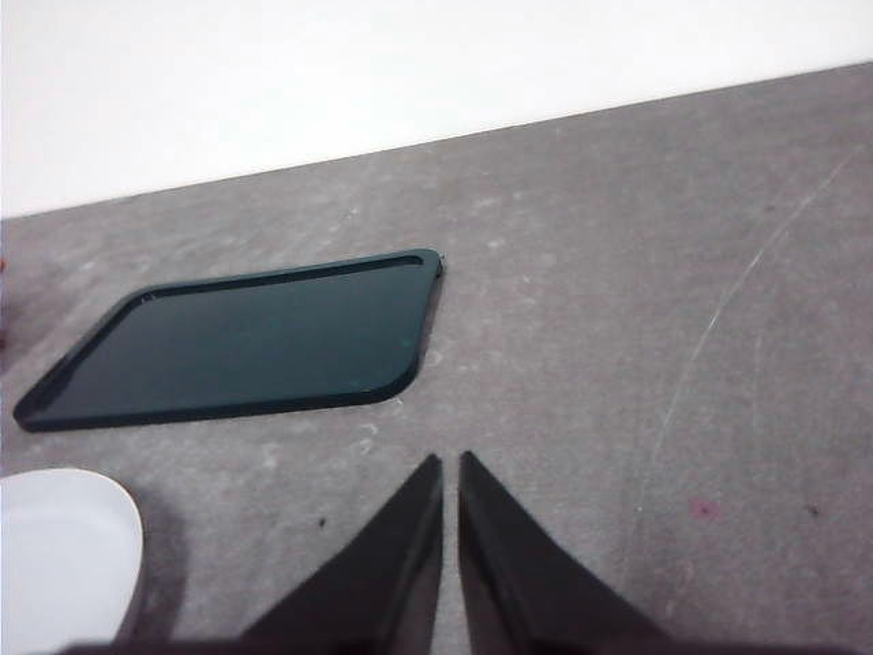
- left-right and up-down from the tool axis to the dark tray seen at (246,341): 13.5cm left and 8.7cm down
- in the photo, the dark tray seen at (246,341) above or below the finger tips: above
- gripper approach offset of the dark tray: 27.6cm
